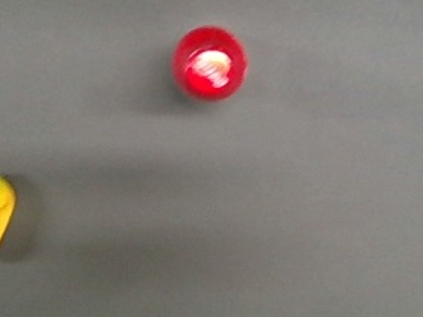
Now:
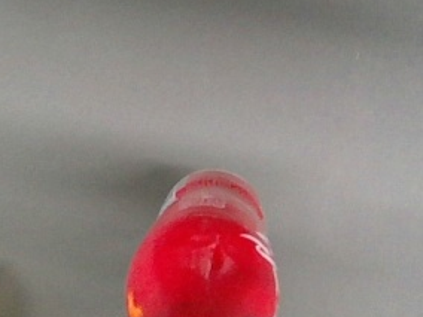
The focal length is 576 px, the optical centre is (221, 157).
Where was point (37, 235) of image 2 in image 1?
[45, 143]
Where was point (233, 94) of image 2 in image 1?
[187, 1]
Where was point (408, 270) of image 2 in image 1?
[348, 124]
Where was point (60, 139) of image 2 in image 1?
[51, 59]
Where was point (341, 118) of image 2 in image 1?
[277, 8]
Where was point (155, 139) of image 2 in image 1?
[130, 47]
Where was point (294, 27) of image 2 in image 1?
out of view
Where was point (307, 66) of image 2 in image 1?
out of view
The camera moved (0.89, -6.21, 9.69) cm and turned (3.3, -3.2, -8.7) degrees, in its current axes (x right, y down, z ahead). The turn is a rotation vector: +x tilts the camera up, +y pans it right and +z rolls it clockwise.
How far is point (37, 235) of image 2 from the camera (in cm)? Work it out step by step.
In image 1: (45, 143)
Lens distortion: small
Corrected for the turn = (45, 143) rotated by (-3.3, 3.2, 8.7) degrees = (81, 152)
Shift in y = 152 - 235 = -83 px
Pixels from centre = 152 - 157 = -5 px
Depth = (focal length * move down - pixels from centre * move ahead) / shift = (576 * (-6.21) - (-5) * 9.69) / (-83) = (-3576.96 - (-48.45)) / (-83) = -3528.51 / (-83) = 42.5 cm
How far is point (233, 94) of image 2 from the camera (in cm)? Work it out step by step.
In image 1: (187, 1)
Lens distortion: small
Corrected for the turn = (187, 1) rotated by (-3.3, 3.2, 8.7) degrees = (240, 35)
Shift in y = 35 - 94 = -59 px
Pixels from centre = 35 - 157 = -122 px
Depth = (focal length * move down - pixels from centre * move ahead) / shift = (576 * (-6.21) - (-122) * 9.69) / (-59) = (-3576.96 - (-1182.18)) / (-59) = -2394.78 / (-59) = 40.6 cm
